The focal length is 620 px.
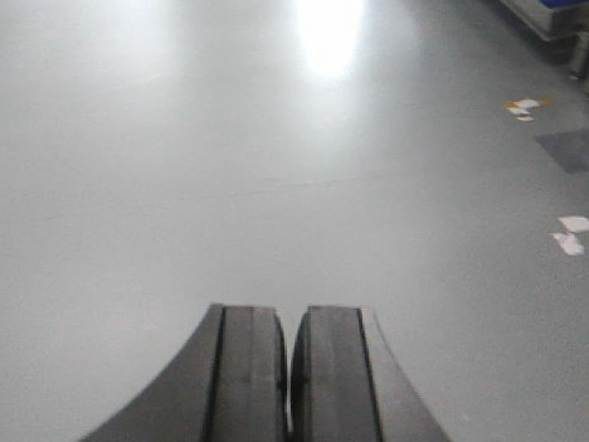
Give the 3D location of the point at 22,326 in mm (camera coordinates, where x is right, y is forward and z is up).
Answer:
(-569, 1287, -221)

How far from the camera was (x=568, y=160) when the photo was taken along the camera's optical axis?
1.705m

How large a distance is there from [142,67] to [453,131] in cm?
101.9

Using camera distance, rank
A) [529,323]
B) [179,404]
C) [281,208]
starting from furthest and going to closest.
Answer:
[281,208] → [529,323] → [179,404]

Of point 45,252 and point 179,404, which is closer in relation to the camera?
point 179,404

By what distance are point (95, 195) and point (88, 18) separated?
1021 millimetres

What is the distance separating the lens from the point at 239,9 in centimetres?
235.0

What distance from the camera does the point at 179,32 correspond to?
2219 mm

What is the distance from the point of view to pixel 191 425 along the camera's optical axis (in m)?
0.089

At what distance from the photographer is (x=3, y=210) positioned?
1.536 metres

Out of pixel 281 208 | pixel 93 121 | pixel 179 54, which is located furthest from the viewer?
pixel 179 54

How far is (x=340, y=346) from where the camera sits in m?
0.111

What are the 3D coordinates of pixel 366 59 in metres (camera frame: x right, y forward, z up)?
(0.241, 2.082, 0.539)

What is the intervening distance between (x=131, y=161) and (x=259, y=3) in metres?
1.027

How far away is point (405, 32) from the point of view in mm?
2218

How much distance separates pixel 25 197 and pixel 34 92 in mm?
501

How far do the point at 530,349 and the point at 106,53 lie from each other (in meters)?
1.617

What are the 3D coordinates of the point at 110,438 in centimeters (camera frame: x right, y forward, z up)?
(-2.5, 8.5, -3.0)

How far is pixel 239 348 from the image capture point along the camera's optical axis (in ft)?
0.361

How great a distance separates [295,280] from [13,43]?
1.448m

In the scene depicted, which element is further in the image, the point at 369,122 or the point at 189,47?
the point at 189,47

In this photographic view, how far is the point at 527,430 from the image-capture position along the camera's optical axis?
1145mm

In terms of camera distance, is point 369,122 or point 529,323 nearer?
point 529,323
